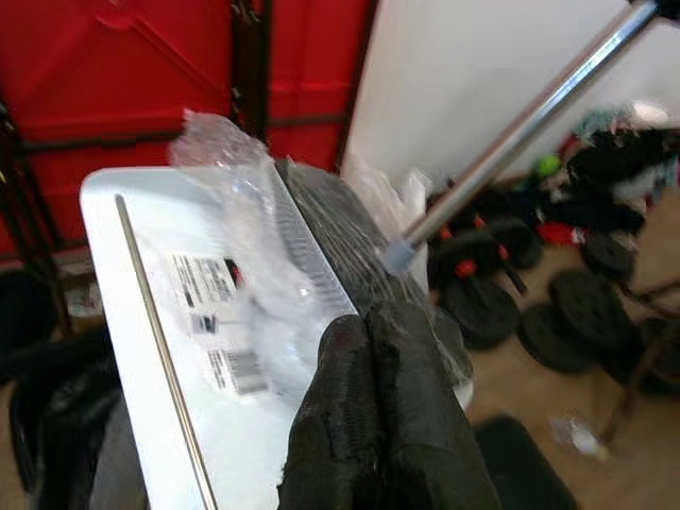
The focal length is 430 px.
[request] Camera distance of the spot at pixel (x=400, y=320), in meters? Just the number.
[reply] 0.082
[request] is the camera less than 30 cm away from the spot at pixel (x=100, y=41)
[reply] No.
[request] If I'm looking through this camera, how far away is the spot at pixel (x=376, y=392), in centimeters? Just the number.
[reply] 7.0
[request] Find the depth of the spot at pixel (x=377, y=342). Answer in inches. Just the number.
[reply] 3.1
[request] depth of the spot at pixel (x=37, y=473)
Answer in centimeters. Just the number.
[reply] 50.8
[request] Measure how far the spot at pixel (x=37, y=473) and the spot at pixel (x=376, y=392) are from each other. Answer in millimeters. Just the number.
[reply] 623
